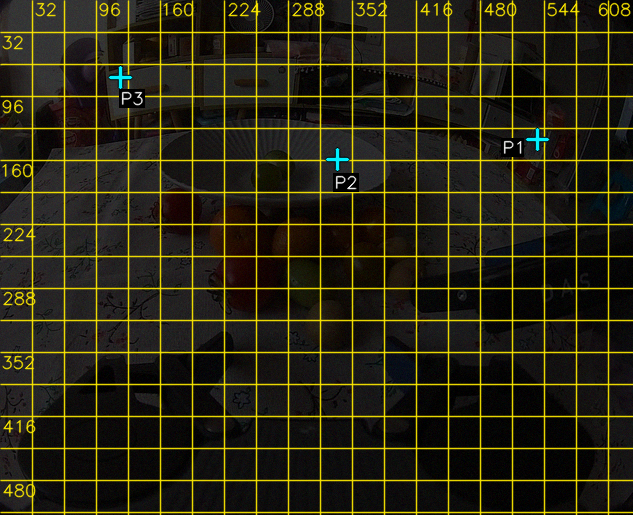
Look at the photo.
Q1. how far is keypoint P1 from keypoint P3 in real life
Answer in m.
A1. 2.198 metres

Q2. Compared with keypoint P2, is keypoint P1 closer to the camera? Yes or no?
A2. no

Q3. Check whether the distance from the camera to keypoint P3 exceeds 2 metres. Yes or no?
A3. no

